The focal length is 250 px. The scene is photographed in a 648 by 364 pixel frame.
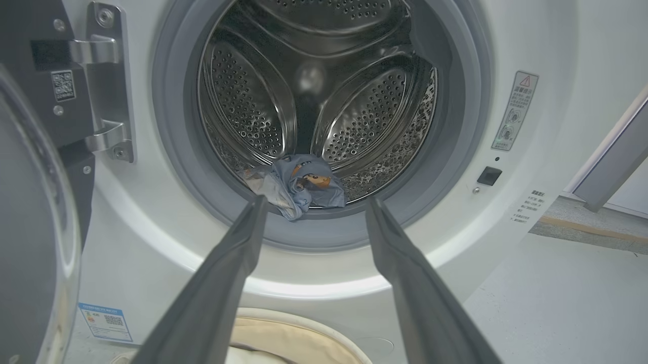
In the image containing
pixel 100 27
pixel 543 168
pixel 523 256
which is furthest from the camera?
pixel 523 256

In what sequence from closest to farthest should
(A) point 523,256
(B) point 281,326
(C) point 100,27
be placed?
(C) point 100,27
(B) point 281,326
(A) point 523,256

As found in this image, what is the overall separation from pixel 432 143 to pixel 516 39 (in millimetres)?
128

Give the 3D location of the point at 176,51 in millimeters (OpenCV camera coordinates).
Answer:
(-120, -102, 203)

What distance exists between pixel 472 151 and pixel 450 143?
2.4 cm

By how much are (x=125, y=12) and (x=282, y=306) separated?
0.395 meters

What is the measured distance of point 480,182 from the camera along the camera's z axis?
0.982 ft

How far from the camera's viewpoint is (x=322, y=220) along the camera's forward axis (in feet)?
1.246

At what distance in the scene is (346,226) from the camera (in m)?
0.358

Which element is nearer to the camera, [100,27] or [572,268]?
[100,27]

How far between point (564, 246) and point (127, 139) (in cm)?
168.3

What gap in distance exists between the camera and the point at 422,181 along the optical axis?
313 millimetres

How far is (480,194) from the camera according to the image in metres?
0.308

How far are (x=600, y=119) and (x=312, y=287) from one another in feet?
1.339

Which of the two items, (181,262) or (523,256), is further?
(523,256)

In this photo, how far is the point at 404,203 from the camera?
1.063 ft

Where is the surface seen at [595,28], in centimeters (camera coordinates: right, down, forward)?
(23.2, -12.5, 19.5)

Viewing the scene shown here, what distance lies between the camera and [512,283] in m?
0.869

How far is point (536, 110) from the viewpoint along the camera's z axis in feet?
0.817

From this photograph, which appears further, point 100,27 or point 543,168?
point 543,168

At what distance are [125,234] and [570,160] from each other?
52.1 centimetres

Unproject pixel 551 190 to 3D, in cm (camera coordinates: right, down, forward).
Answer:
(27.6, 1.8, 29.1)

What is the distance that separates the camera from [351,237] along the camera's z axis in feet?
1.133
